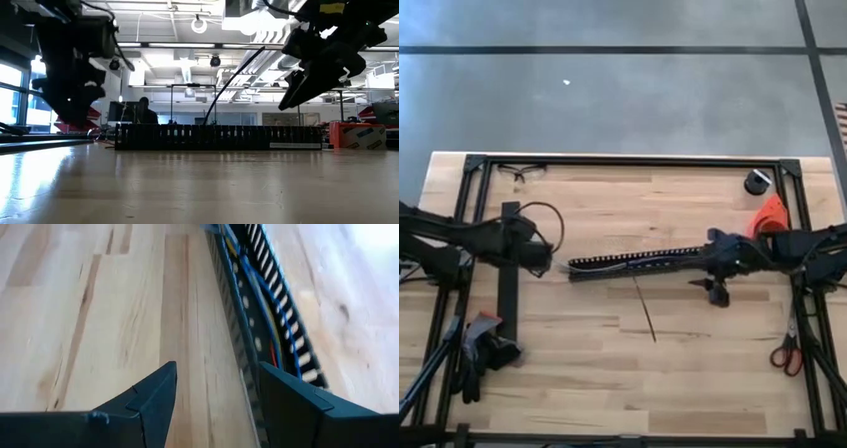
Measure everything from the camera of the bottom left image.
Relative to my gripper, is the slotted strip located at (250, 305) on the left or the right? With respect to the fingers, the slotted strip located at (250, 305) is located on the right.
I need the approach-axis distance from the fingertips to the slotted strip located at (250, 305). In the gripper's forward direction, the gap from the tips to the slotted strip located at (250, 305) measures 12.3 cm.
